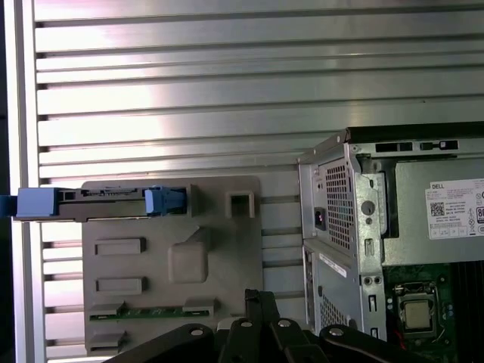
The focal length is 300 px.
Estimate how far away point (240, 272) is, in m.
0.365
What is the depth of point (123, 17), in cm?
37.7
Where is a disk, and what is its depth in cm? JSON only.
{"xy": [97, 203], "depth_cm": 21.7}
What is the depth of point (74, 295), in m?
0.364
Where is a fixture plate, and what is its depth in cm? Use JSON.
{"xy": [173, 265], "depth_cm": 22.6}
